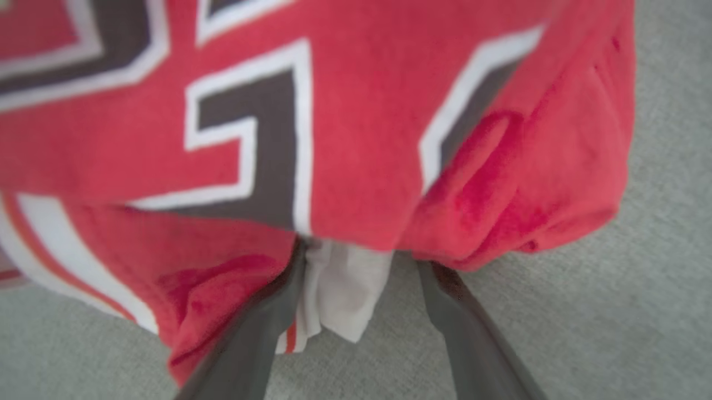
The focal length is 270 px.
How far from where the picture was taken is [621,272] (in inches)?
3.71

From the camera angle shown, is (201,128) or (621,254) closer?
(201,128)

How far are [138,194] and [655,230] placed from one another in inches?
6.16

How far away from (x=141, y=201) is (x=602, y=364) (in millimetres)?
147

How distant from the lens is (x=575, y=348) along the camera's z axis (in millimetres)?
94

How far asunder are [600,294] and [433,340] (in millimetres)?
61

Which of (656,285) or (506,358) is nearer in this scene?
(506,358)

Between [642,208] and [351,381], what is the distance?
0.398 ft

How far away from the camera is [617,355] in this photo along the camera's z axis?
0.09 m

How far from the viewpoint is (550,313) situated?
9.4 centimetres

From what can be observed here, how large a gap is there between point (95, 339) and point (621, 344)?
201 millimetres

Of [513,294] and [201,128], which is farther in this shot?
[513,294]

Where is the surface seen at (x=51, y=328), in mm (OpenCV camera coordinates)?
(-131, 56, 112)

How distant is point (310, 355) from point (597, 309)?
10.3 cm

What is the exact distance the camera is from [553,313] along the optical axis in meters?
0.10

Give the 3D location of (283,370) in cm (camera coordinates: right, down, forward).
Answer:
(-2.6, 6.3, 10.0)

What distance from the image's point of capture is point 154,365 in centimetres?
10.8

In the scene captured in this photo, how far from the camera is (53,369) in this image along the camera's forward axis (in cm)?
11.2

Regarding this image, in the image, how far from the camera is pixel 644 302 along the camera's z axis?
0.306 feet

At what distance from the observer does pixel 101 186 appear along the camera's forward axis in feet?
0.17

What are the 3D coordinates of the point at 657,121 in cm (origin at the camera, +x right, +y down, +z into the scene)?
(11.2, -2.9, 9.8)
